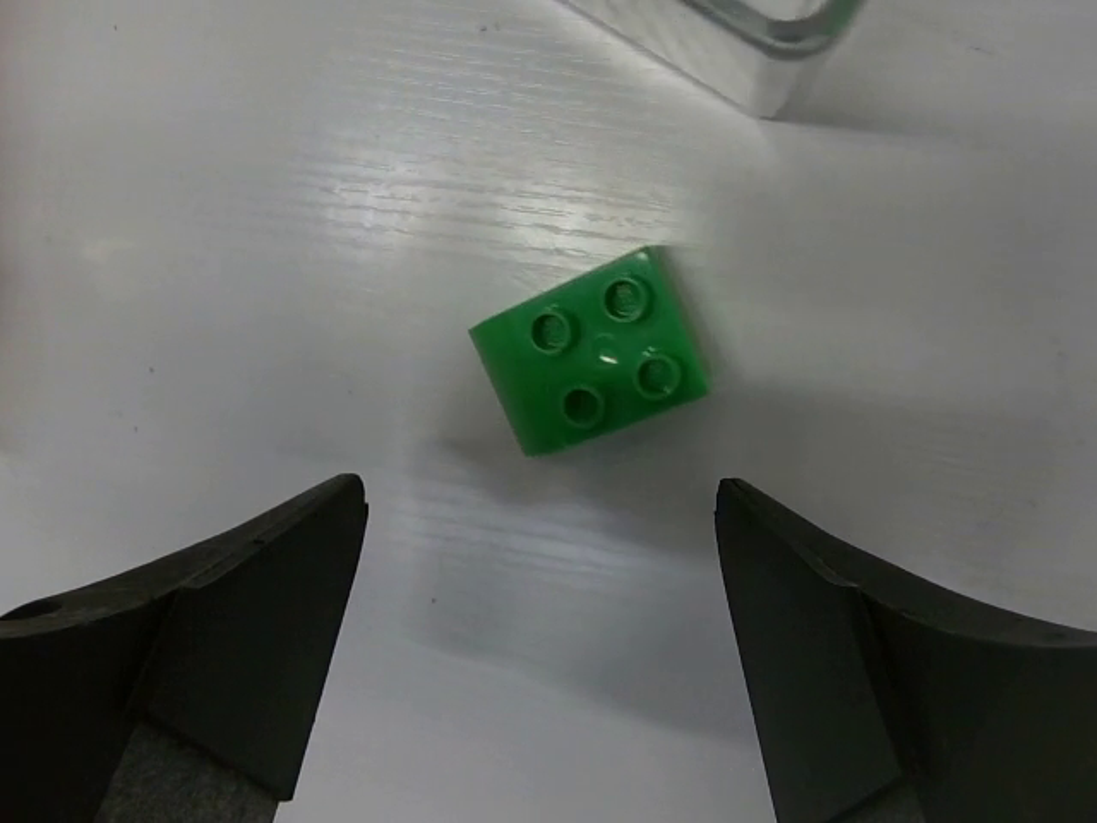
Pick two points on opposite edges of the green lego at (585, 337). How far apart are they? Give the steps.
True span ≈ 3.1 cm
Opposite edges: (562, 286), (624, 425)
Span in the image = √((624 − 562)² + (425 − 286)²) = 152 px
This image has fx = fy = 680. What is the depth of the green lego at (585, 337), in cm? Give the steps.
Depth = focal length × true span / span in the image = 680 × 3.1 / 152 = 13.9 cm
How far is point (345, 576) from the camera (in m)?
0.139
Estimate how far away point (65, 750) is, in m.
0.064
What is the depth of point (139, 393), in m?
0.190
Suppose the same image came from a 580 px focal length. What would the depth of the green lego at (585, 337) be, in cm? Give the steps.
Depth = focal length × true span / span in the image = 580 × 3.1 / 152 = 11.8 cm
